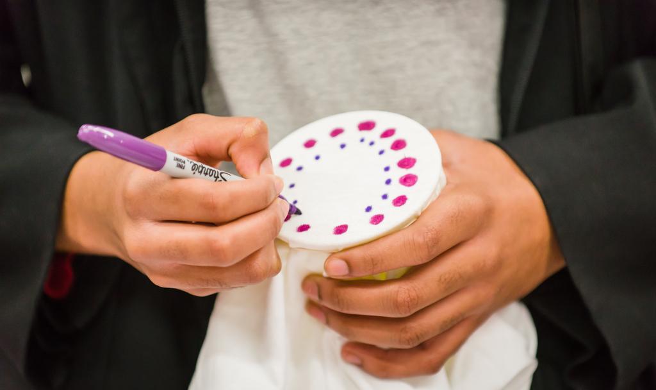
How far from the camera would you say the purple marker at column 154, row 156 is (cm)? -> About 41.8 centimetres.
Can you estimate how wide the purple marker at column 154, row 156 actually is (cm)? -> About 1.3 centimetres.
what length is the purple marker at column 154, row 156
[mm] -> It's 130 millimetres long.
